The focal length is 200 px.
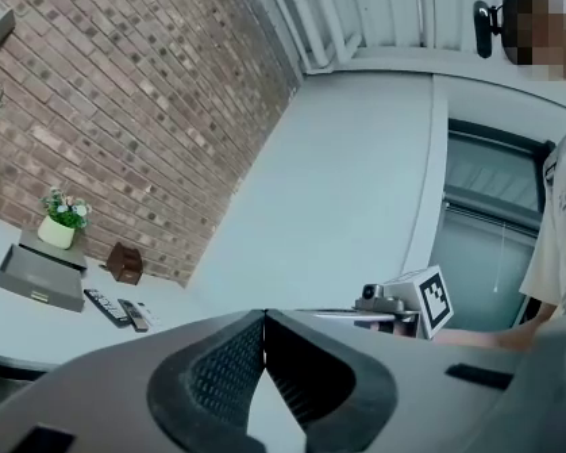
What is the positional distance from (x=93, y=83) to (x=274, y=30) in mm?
1310

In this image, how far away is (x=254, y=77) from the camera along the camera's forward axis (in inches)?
44.92

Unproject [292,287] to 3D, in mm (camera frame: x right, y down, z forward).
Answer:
(49, 303, 998)

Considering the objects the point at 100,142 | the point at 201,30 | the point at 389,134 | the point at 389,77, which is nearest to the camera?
the point at 100,142

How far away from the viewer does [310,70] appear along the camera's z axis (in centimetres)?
136.4

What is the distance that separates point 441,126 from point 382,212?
69.4cm

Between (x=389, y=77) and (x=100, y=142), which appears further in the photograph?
(x=389, y=77)

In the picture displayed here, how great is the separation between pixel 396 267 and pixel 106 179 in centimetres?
131.1

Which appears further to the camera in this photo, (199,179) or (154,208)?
(199,179)

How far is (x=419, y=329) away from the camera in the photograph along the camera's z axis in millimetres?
191

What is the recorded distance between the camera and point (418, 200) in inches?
36.58

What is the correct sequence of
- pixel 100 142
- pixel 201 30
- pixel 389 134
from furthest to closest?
pixel 389 134
pixel 201 30
pixel 100 142

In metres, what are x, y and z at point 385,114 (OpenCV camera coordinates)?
(0.697, -0.732, 1.180)

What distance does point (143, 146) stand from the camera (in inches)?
29.26

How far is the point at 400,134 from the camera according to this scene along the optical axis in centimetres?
109.3

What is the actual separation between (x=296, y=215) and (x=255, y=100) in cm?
83.2

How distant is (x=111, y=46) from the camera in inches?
17.92

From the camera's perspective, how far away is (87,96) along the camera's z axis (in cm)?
47.0

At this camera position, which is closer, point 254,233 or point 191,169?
point 191,169

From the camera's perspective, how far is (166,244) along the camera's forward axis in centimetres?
100.2

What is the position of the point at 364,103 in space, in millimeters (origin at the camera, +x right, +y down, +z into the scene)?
(596, -867, 1274)

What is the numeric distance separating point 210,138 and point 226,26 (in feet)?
2.254

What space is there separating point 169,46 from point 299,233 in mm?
1136
